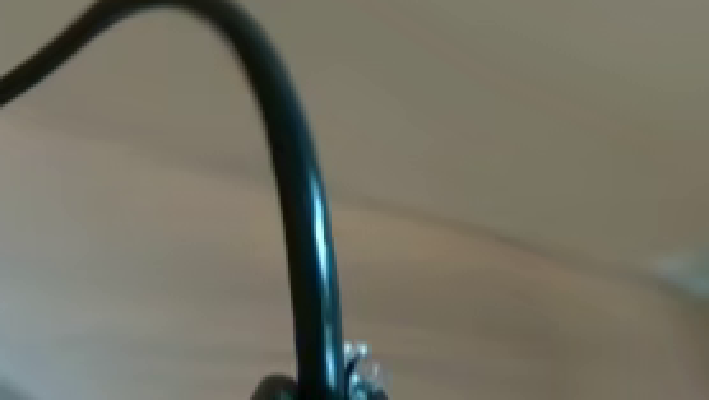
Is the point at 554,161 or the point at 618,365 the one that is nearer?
the point at 554,161

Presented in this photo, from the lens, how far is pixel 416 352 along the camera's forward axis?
749 mm

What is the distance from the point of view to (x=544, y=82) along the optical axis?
65.7cm

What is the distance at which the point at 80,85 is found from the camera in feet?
1.945

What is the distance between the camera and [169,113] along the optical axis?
2.106 feet

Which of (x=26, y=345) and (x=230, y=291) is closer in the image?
(x=26, y=345)

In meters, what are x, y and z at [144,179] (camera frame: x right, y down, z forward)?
(-0.154, -0.015, 0.604)

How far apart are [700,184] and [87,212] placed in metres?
0.599

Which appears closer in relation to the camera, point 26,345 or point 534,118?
point 26,345

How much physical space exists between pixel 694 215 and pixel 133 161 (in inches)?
24.23

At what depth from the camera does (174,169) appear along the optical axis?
62.7 centimetres

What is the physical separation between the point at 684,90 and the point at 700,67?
3.2 centimetres

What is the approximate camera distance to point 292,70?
609mm

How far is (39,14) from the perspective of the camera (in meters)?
0.531

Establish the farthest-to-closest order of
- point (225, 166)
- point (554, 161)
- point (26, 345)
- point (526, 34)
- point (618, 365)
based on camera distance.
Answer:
point (618, 365)
point (554, 161)
point (225, 166)
point (526, 34)
point (26, 345)

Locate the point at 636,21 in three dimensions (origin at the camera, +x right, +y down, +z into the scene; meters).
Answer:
(0.204, -0.130, 0.596)

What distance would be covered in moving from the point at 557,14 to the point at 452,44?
77 millimetres

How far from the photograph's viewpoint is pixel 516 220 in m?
0.878

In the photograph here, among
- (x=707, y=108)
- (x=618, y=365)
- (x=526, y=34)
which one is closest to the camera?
(x=526, y=34)

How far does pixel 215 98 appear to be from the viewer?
63.2 centimetres

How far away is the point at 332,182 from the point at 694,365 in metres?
0.660

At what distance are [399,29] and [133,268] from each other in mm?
248

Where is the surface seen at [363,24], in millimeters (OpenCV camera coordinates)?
(6, -123, 572)
